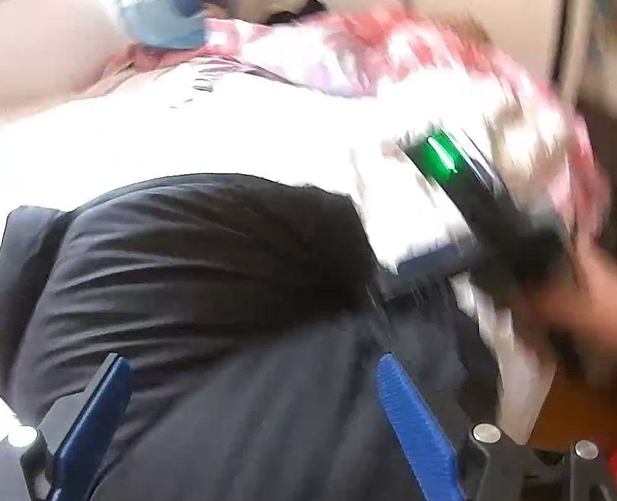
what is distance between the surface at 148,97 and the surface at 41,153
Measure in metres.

about 0.310 metres

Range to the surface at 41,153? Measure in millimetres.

about 629 millimetres

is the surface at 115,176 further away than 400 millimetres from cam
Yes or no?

yes

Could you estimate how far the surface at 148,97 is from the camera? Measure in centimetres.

about 82.8 centimetres

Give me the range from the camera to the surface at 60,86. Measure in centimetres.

about 83.4 centimetres

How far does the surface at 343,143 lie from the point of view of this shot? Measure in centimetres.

about 71.2 centimetres

